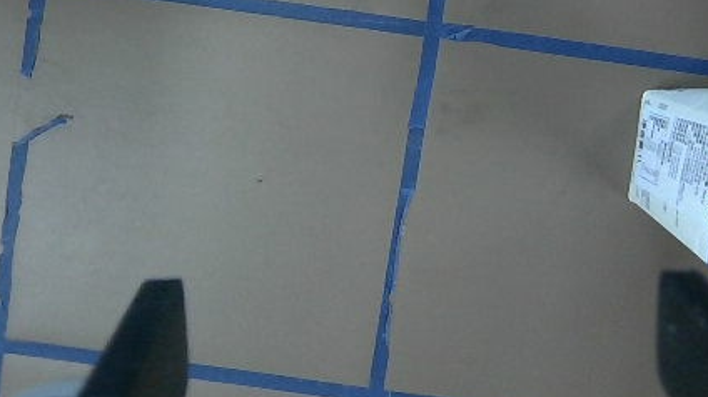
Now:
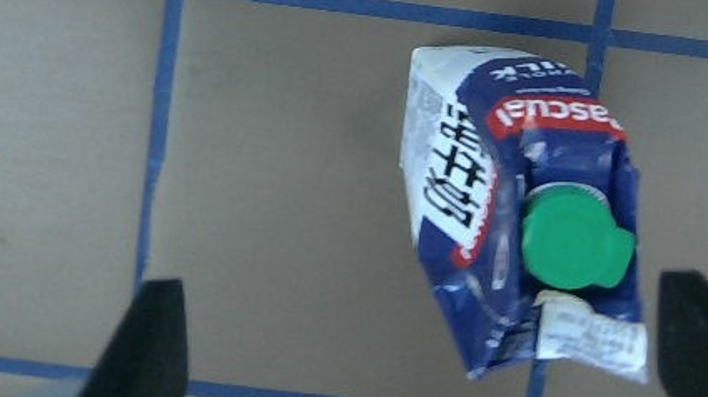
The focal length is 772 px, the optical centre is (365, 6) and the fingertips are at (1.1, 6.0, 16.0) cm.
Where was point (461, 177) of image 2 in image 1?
out of view
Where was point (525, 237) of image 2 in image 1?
out of view
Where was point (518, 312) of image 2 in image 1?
out of view
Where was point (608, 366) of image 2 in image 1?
out of view
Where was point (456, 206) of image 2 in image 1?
out of view
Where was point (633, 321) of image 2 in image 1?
out of view
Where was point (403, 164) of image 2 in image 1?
[643, 194]
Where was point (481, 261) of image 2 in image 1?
out of view
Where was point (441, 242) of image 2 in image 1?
out of view
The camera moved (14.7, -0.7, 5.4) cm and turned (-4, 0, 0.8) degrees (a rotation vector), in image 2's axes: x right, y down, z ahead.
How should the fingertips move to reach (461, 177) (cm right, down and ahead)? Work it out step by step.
Same point in image 1: out of view, so can't triangulate
Estimated depth ≈ 31.2 cm
Right of the camera = (x - centre x) · depth / focal length = (461 - 365) · 31.2 / 772 = 3.9 cm
Down from the camera = (y - centre y) · depth / focal length = (177 - 6) · 31.2 / 772 = 6.9 cm
From the fingertips = (right, down, depth) - fingertips = (3.9, 6.9, 31.2) - (1.1, 6.0, 16.0) = (2.8, 0.9, 15.2) cm
Between the fingers? no
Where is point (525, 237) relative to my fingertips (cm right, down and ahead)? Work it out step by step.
Same point in image 1: out of view, so can't triangulate
Estimated depth ≈ 24.7 cm
Right of the camera = (x - centre x) · depth / focal length = (525 - 365) · 24.7 / 772 = 5.1 cm
Down from the camera = (y - centre y) · depth / focal length = (237 - 6) · 24.7 / 772 = 7.4 cm
From the fingertips = (right, down, depth) - fingertips = (5.1, 7.4, 24.7) - (1.1, 6.0, 16.0) = (4.0, 1.4, 8.7) cm
Between the fingers? no
